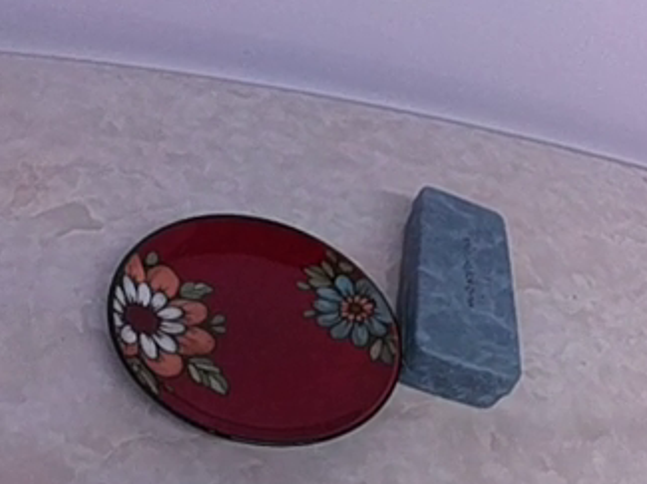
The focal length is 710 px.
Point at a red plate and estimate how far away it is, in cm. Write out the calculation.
Position in the image: (253, 331)
Edges: (111, 283), (397, 378)
Apparent span = √((397 - 111)² + (378 - 283)²) = 301 px
Physical span ≈ 15.8 cm
Depth = focal length · physical span / apparent span = 710 · 15.8 / 301 = 37.3 cm
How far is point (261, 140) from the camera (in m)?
0.510
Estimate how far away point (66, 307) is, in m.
0.341
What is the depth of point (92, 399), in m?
0.312
